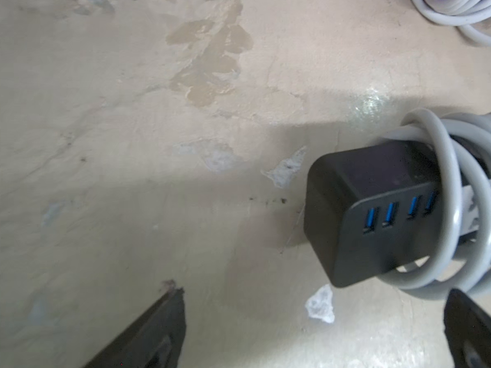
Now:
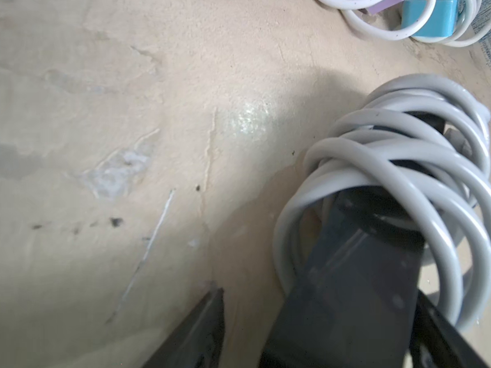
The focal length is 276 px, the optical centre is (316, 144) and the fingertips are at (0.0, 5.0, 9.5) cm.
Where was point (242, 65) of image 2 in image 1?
[358, 94]
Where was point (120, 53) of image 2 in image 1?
[284, 98]
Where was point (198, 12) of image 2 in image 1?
[328, 59]
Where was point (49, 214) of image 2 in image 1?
[255, 193]
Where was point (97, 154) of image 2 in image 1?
[274, 162]
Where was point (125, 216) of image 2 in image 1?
[288, 198]
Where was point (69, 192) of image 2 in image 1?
[263, 182]
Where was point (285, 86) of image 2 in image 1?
[392, 108]
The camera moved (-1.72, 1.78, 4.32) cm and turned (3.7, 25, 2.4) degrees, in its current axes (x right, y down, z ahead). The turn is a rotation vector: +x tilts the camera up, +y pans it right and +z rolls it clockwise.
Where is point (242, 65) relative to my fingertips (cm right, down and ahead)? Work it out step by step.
Match in image 1: (358, 94)
Lens distortion: small
Without the rotation = (358, 94) rotated by (-3.7, -25, -2.4) degrees = (233, 112)
Shift in y = 112 − 65 = 47 px
Pixels from centre = 112 − 144 = -32 px
Depth = (focal length × move down − pixels from centre × move ahead) / shift = (276 × 1.78 − (-32) × 4.32) / 47 = (491.28 − (-138.24)) / 47 = 629.52 / 47 = 13.4 cm
Right of the camera ≈ -3.6 cm
Down from the camera ≈ -3.6 cm
From the fingertips = (right, down, depth) − fingertips = (-3.6, -3.6, 13.4) − (0.0, 5.0, 9.5) = (-3.6, -8.6, 3.9) cm
Would the fingertips close on that exact spot? no
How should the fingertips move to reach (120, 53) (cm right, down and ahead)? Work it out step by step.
Match in image 1: (284, 98)
Lens distortion: small
Without the rotation = (284, 98) rotated by (-3.7, -25, -2.4) degrees = (145, 115)
Shift in y = 115 − 53 = 62 px
Pixels from centre = 115 − 144 = -29 px
Depth = (focal length × move down − pixels from centre × move ahead) / shift = (276 × 1.78 − (-29) × 4.32) / 62 = (491.28 − (-125.28)) / 62 = 616.56 / 62 = 9.9 cm
Right of the camera ≈ -7.0 cm
Down from the camera ≈ -3.1 cm
From the fingertips = (right, down, depth) − fingertips = (-7.0, -3.1, 9.9) − (0.0, 5.0, 9.5) = (-7.0, -8.1, 0.4) cm
Would the fingertips close on that exact spot? no
